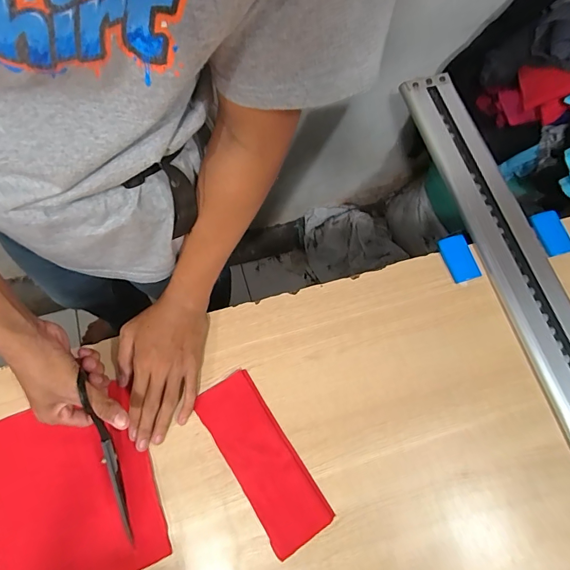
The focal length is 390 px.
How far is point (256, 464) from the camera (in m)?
0.48
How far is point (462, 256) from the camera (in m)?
0.57
